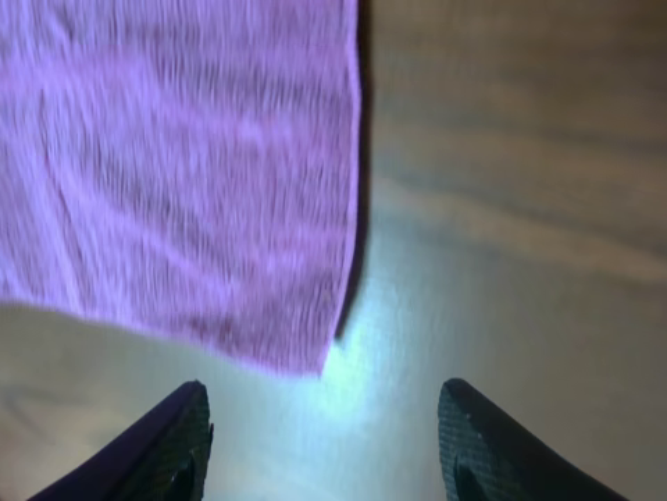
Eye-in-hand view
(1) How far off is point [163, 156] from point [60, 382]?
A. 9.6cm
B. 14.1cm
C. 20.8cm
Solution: C
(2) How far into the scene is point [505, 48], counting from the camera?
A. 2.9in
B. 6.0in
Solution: B
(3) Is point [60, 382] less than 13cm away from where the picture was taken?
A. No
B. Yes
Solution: A
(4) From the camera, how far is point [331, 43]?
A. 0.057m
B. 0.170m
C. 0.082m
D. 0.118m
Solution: B
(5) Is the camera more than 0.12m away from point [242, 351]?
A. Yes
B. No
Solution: A
